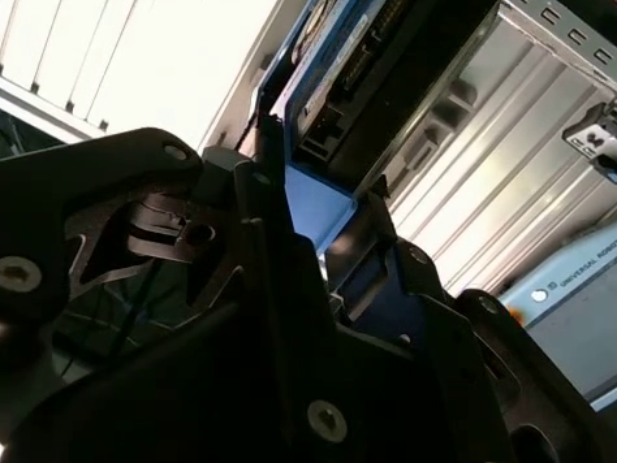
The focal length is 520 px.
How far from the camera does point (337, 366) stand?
0.076 meters

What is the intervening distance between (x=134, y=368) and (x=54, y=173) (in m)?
0.038

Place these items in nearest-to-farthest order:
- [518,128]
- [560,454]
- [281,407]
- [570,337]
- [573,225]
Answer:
[281,407], [560,454], [518,128], [573,225], [570,337]

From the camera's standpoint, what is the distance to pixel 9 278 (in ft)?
0.212

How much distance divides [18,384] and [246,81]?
466 mm

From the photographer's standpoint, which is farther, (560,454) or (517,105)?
(517,105)

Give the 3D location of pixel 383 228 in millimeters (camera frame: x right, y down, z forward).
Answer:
(19, -1, 136)

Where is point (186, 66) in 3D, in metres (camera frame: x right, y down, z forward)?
(-0.121, -0.164, 0.499)

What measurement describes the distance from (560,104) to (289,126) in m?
0.451

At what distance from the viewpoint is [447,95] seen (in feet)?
1.570

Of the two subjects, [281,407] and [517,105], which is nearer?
[281,407]

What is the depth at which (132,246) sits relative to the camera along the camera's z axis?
105 millimetres

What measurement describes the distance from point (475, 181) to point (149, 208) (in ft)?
1.659

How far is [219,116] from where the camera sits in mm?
522

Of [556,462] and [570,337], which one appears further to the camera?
[570,337]

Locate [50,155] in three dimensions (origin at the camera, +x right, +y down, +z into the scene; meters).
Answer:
(-0.045, -0.013, 0.087)

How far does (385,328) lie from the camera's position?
4.46 inches

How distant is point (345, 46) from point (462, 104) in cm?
36.4

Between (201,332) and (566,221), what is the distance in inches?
23.13

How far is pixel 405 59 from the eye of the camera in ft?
0.437

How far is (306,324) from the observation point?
0.265 ft

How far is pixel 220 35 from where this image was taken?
0.482 metres

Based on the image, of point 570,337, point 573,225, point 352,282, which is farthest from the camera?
point 570,337
